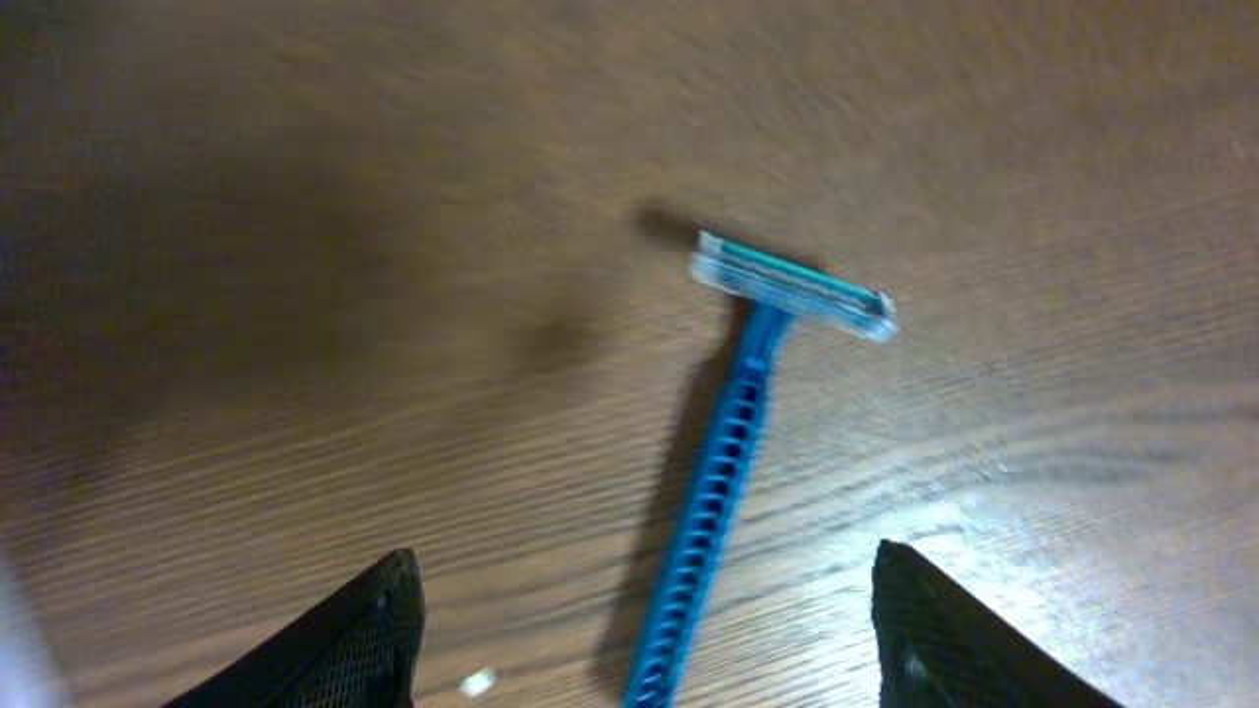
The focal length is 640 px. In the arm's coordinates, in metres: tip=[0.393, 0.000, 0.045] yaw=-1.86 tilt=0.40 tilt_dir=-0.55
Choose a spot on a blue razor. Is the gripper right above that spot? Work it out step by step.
Blue razor: at (793, 292)
Spot straight below the gripper: (597, 484)
Gap right in the image ≈ 0.046 m
Gap up in the image ≈ 0.047 m
Image right, in the arm's axes = (cos(yaw), sin(yaw)) = (cos(-1.86), sin(-1.86)) = (-0.285, -0.958)
Image up, in the arm's axes = (-sin(yaw), cos(yaw)) = (0.958, -0.285)
Move = gap right × image right + gap up × image up = 0.046 × (-0.285, -0.958) + 0.047 × (0.958, -0.285) = (0.032, -0.057) m
Target = tip + move = (0.393, 0.000) + (0.032, -0.057) = (0.425, -0.057) m
Distance to move = √(0.032² + (-0.057)²) = 0.065 m
Lined up (within 0.02 m)? 0.065 ≥ 0.02, so no
